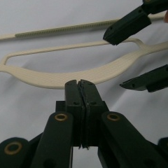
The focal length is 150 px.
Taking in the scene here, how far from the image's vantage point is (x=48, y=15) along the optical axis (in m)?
0.229

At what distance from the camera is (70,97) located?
0.085 m

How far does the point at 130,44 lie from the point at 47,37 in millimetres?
114

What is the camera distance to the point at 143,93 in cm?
18.6

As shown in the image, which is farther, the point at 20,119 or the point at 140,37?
the point at 140,37

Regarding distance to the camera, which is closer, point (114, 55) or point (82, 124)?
point (82, 124)

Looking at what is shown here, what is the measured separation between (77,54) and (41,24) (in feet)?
0.252

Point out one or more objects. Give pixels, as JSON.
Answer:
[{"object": "cream hanger", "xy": [54, 75]}]

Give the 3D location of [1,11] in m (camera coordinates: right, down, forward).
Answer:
(-0.135, -0.119, 0.231)

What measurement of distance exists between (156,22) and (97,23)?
82 millimetres

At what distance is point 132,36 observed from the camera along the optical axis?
0.218m

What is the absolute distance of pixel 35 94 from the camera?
0.591ft

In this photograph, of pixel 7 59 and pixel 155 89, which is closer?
pixel 155 89

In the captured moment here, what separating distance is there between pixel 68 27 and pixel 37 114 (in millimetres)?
130

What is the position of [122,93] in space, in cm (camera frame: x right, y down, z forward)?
(4.4, 1.1, 18.5)

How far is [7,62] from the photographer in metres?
0.195

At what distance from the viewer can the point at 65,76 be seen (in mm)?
120

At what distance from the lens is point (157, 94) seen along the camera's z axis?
0.186 m
